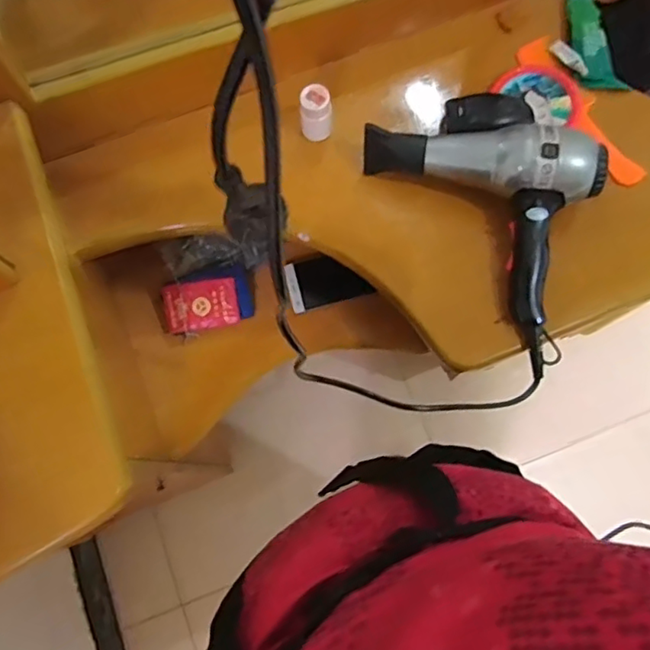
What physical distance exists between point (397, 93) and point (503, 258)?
26.4cm

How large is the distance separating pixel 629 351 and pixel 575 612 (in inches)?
38.29

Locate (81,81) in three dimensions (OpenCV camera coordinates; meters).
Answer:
(-0.263, -0.264, 0.638)

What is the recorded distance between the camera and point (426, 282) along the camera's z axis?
0.649 meters

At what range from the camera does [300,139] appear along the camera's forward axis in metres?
0.700

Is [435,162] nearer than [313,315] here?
Yes

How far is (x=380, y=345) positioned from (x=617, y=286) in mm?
300

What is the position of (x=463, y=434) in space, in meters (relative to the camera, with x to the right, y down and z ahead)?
(0.293, 0.231, 1.257)

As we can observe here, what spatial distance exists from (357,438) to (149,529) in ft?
1.559

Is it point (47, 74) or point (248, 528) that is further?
point (248, 528)

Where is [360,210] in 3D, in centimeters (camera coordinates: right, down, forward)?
(4.0, -13.0, 66.6)

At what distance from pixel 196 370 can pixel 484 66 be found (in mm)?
532

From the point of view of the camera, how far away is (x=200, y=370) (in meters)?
0.797

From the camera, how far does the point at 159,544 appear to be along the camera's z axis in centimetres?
125.3

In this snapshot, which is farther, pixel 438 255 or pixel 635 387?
pixel 635 387

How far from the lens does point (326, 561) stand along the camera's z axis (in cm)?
36.0

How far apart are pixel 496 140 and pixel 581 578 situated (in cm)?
51.4

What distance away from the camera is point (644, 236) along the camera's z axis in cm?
64.8

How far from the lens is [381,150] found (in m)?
0.646

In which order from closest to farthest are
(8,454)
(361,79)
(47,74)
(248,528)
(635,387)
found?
1. (8,454)
2. (47,74)
3. (361,79)
4. (635,387)
5. (248,528)

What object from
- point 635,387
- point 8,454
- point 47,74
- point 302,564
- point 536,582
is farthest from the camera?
point 635,387

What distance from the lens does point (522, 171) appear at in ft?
2.000

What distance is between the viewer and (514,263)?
635 mm
